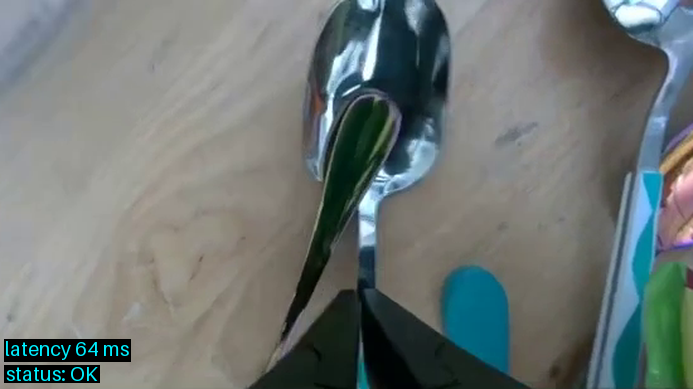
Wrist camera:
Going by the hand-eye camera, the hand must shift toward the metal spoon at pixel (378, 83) up.
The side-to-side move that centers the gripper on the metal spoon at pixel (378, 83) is 4 mm to the right.
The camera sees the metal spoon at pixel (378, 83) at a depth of 95 mm.
